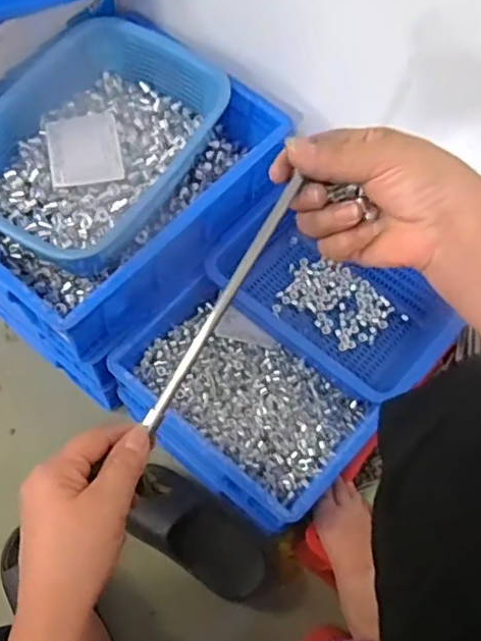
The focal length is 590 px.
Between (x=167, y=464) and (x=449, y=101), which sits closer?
(x=449, y=101)

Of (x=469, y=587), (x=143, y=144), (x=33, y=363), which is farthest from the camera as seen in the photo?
(x=33, y=363)

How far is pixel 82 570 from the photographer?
0.306 m

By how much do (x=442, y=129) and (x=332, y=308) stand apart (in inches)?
10.46

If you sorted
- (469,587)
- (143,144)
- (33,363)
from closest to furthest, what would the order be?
(469,587), (143,144), (33,363)

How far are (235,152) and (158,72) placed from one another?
0.484 ft

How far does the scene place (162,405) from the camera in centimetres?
36.6

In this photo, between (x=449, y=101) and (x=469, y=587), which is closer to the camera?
(x=469, y=587)

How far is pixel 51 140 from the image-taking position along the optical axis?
0.769 meters

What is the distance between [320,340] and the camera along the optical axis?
0.853m

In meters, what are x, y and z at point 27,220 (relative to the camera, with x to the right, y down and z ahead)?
(-0.275, -0.125, 0.746)

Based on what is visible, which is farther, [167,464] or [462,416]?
[167,464]

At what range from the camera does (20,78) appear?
2.534 ft

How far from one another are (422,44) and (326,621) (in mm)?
714

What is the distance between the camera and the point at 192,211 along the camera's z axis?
75.6 cm

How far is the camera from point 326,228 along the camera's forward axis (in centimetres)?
39.2

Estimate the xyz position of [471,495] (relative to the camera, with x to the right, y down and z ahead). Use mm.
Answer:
(173, 135, 458)

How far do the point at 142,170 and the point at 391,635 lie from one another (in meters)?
0.586

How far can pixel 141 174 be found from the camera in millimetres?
759

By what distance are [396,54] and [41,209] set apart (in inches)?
17.74

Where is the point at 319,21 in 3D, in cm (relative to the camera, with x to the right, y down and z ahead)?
(8.6, -34.4, 75.4)

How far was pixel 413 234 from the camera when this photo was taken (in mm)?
382

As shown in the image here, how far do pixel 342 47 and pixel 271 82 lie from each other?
111 millimetres
